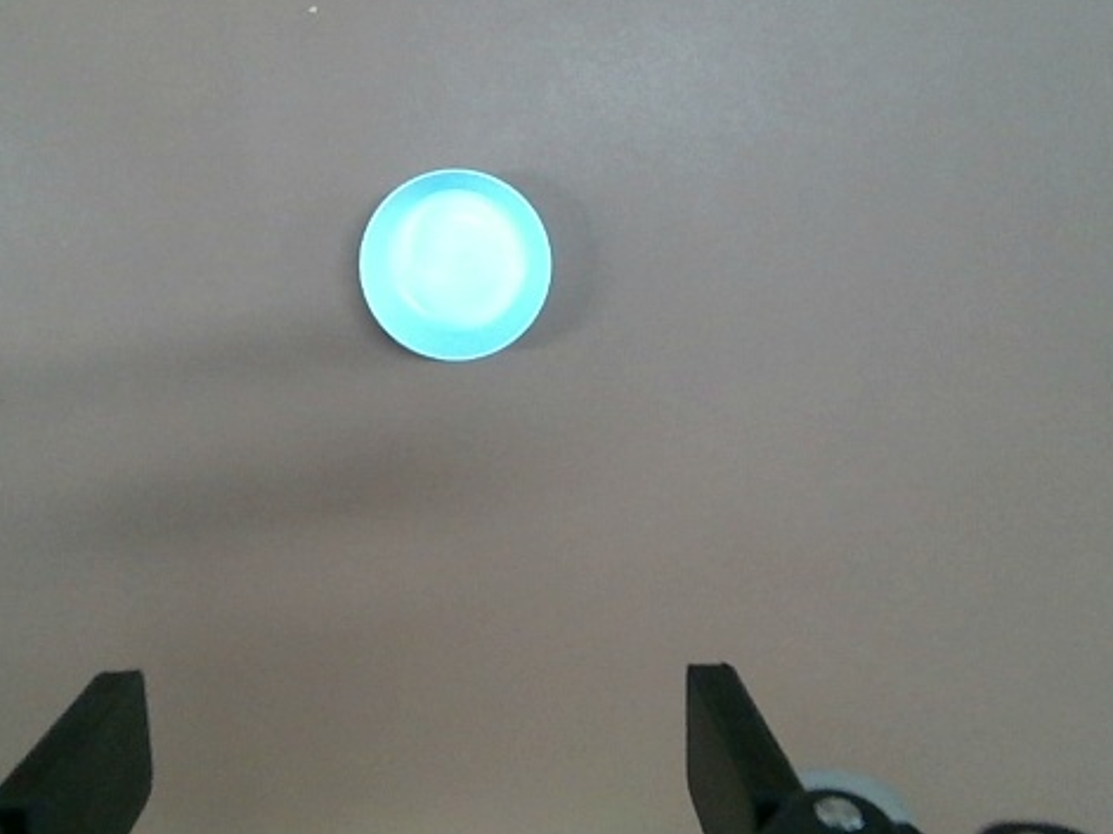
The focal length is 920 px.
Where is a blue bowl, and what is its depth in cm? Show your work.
Location: (454, 263)
Opposite edges: (360, 265), (549, 265)
Size in the image = 549 - 360 = 189 px
Real size ≈ 12.4 cm
Distance from the camera = focal length * real size / size in the image = 920 * 12.4 / 189 = 60.4 cm
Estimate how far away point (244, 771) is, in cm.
68.9
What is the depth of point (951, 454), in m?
0.64
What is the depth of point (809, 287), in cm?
61.9
